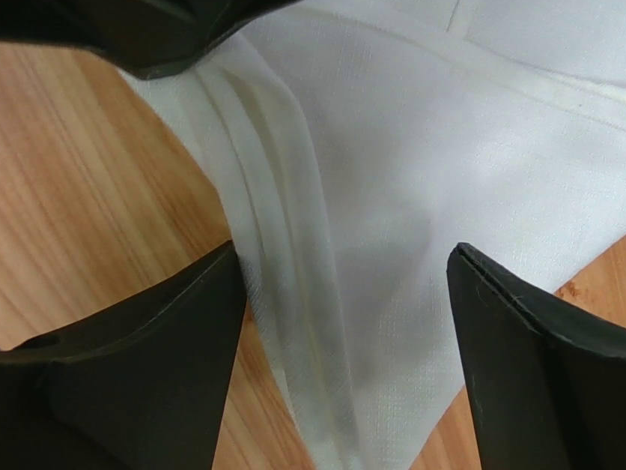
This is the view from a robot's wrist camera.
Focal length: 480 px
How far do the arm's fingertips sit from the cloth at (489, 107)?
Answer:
84 mm
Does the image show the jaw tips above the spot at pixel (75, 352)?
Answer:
yes
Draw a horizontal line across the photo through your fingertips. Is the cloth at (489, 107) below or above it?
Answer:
above
